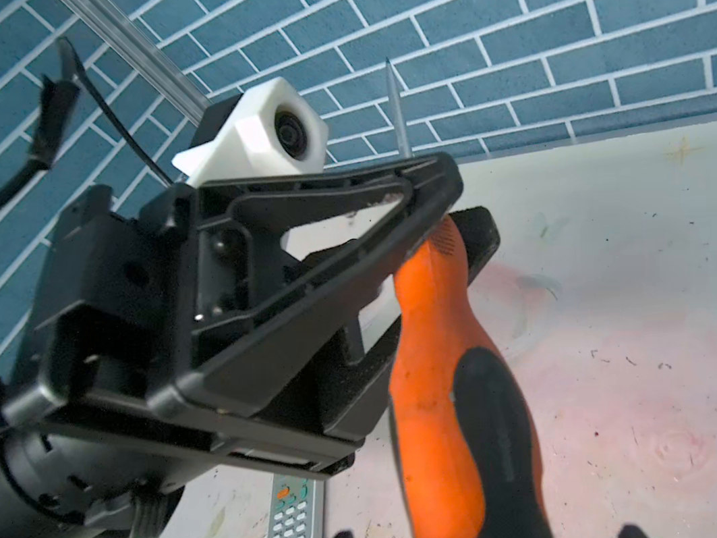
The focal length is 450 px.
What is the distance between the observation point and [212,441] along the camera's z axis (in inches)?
5.50

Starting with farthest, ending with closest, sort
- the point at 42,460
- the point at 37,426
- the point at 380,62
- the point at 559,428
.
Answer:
the point at 380,62, the point at 559,428, the point at 42,460, the point at 37,426

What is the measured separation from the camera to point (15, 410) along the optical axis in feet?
0.385

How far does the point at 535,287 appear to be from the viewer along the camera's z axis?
0.411 meters

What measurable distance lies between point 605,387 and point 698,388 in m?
0.066

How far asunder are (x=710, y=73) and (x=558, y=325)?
28.1 centimetres

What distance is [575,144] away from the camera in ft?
1.591

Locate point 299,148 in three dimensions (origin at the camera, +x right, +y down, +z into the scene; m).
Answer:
(-0.022, -0.048, 0.212)

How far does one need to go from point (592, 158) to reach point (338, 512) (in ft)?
1.367

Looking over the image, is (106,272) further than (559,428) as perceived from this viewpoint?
No

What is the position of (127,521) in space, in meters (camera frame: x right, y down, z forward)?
(-0.070, 0.076, 0.167)

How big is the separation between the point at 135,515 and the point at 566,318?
32.6 cm

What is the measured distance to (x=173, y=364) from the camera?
0.398ft

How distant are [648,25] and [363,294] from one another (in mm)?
432

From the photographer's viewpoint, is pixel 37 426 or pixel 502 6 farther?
pixel 502 6

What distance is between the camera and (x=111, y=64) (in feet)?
2.538

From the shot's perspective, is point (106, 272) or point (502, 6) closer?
point (106, 272)

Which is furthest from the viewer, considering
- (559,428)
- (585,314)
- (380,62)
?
(380,62)

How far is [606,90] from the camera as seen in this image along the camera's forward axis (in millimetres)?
452

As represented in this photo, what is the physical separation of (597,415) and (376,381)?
250 millimetres

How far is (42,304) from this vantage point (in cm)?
13.2

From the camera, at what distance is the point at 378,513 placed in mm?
391

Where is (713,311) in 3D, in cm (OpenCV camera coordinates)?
(26.6, 2.9, 28.8)
